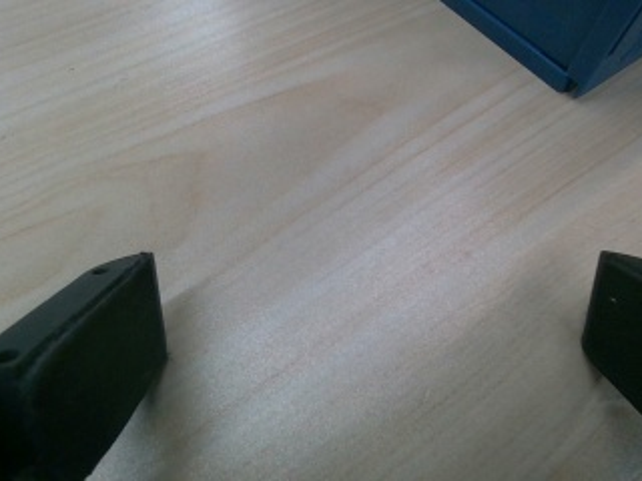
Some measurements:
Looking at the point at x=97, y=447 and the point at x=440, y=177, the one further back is the point at x=440, y=177.
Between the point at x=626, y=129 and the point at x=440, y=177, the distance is 5.9 centimetres.
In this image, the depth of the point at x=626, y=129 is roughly 12.3 centimetres.
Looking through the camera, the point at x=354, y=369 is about 9.5 centimetres away.
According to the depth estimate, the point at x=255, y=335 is 9.9 centimetres from the camera.
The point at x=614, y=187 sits 11.5 centimetres from the camera.
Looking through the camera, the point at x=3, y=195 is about 11.7 centimetres away.
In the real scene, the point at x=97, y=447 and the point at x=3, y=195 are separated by 8.4 centimetres, point to point.
